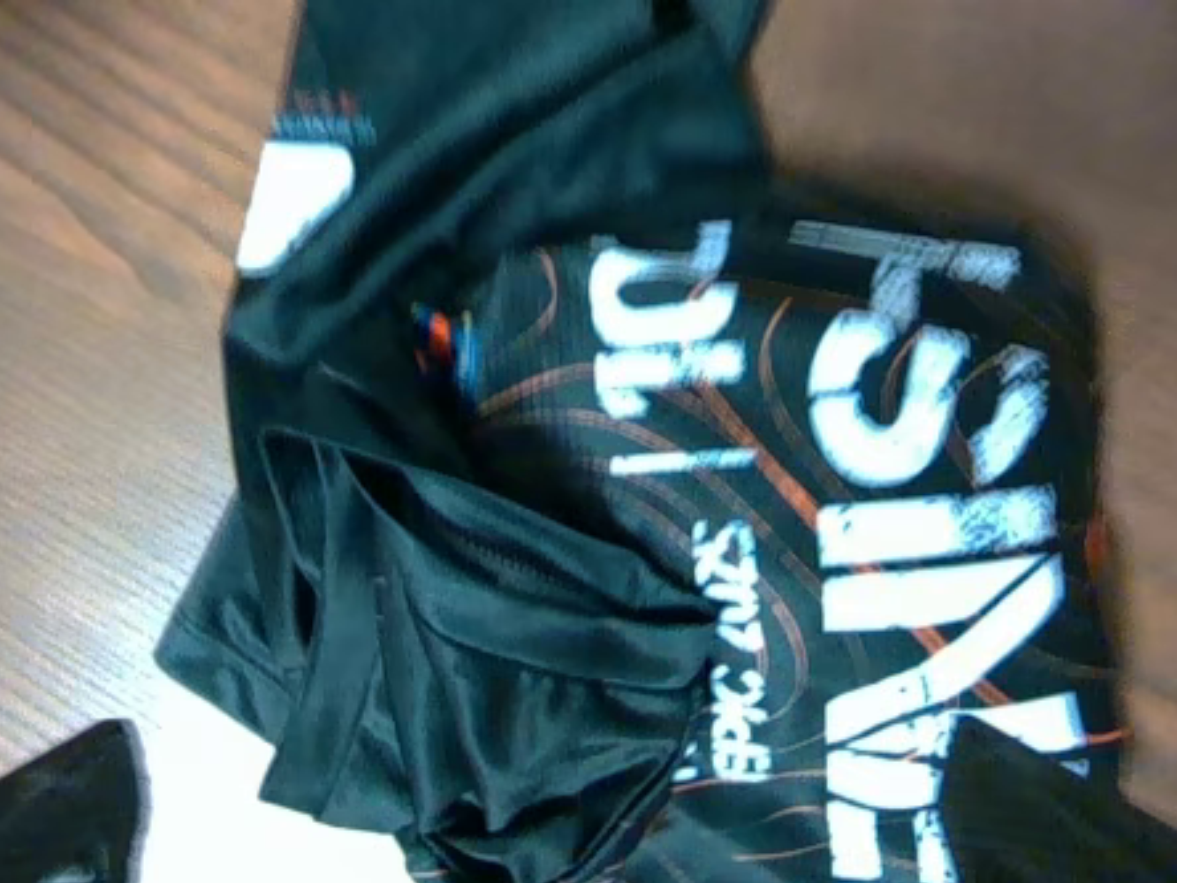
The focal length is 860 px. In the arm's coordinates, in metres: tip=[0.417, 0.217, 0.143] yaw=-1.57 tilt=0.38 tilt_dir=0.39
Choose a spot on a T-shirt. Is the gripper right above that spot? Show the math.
T-shirt: pixel (656, 542)
Spot straight below the gripper: (601, 598)
Error right in the picture ~ 0.012 m
Error up in the picture ~ 0.013 m
Picture right, in the arm's axes = (cos(yaw), sin(yaw)) = (cos(-1.57), sin(-1.57)) = (0.001, -1.000)
Picture up, in the arm's axes = (-sin(yaw), cos(yaw)) = (1.000, 0.001)
Move = error right * picture right + error up * picture up = 0.012 * (0.001, -1.000) + 0.013 * (1.000, 0.001) = (0.013, -0.012) m
Goal = tip + move = (0.417, 0.217) + (0.013, -0.012) = (0.430, 0.205) m
Length of the move = sqrt(0.013**2 + (-0.012)**2) = 0.018 m
Lined up (within 0.02 m)? 0.018 < 0.02, so yes
